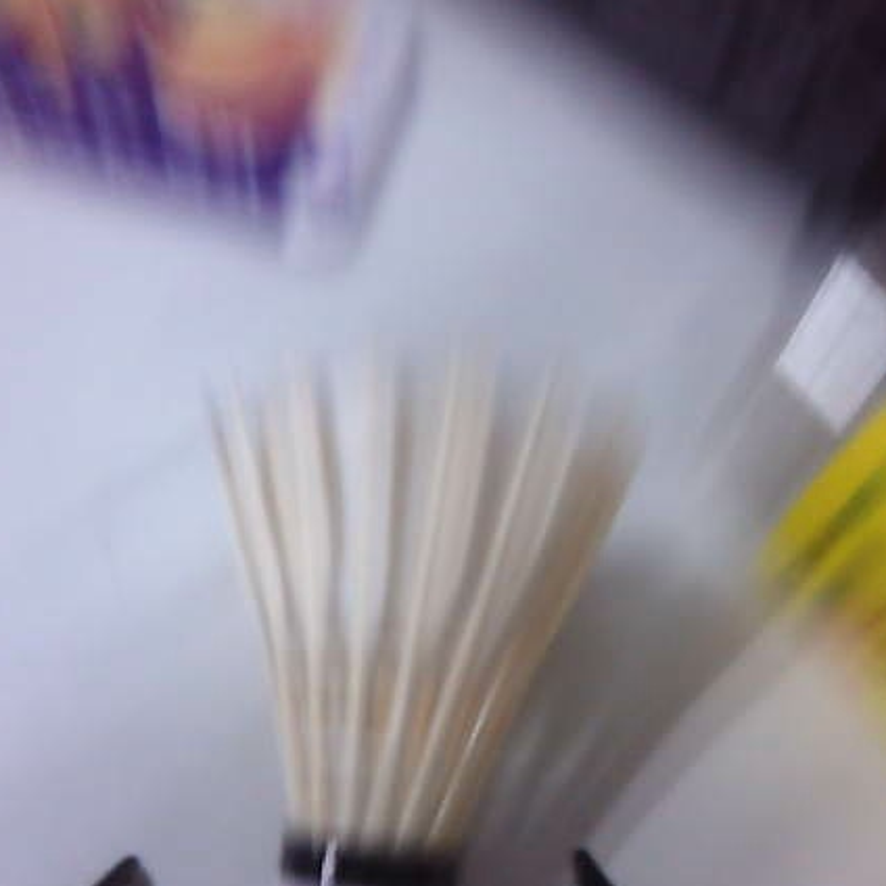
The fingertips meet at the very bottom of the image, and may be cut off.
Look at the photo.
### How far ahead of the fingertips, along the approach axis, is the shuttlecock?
Around 0.044 m.

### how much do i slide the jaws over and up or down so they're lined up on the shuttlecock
Right: 0.003 m; up: 0.014 m.

